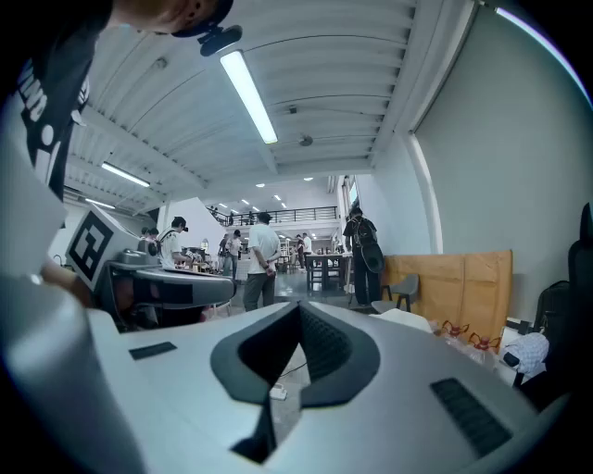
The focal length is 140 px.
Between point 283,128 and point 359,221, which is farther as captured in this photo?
point 359,221

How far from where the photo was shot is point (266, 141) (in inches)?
64.59

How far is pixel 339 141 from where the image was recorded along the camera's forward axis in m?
2.066

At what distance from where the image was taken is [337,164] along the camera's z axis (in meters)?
2.561

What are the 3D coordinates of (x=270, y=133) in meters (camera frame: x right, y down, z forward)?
(-0.348, -1.235, 1.522)

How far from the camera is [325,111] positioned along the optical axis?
150.7 centimetres

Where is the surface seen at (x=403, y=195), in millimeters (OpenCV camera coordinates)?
(1442, -497, 1611)

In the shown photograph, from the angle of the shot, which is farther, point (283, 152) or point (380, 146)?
point (283, 152)

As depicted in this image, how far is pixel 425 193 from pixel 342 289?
7.731 ft

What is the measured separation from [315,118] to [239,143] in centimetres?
128.7

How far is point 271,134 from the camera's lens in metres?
1.536

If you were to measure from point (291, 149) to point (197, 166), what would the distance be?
1.992 m

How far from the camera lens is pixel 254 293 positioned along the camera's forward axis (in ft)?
5.441

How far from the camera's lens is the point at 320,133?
1.921 meters

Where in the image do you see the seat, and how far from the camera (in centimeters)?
[403, 318], 85.9 centimeters

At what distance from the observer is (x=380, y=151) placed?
200.9cm

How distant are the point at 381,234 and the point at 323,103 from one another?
232.8 cm

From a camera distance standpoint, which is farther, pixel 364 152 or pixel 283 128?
pixel 364 152
